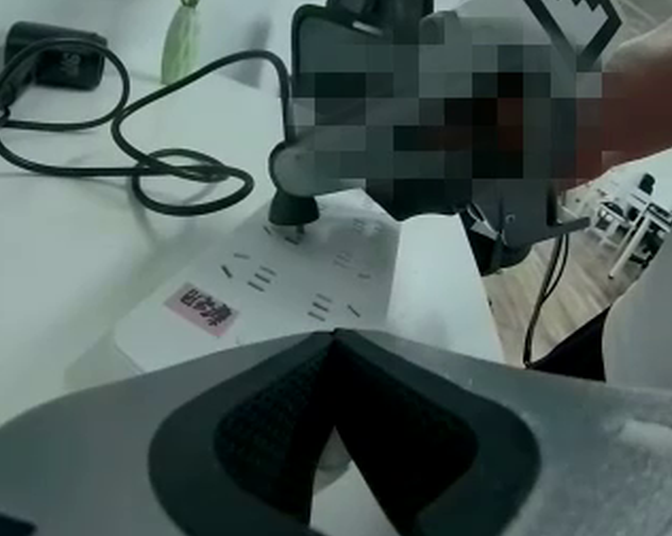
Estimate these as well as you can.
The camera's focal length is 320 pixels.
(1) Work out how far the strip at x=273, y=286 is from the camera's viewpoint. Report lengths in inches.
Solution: It's about 5.9 inches away.
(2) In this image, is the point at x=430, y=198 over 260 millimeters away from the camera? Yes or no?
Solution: no
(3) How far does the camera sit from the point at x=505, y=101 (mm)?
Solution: Roughly 117 millimeters.
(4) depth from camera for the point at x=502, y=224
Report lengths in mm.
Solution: 168 millimeters from the camera.
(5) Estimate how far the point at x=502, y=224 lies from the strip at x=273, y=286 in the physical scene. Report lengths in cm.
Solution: About 12.6 centimeters.
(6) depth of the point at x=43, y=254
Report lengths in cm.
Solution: I'd say 14.2 centimeters.
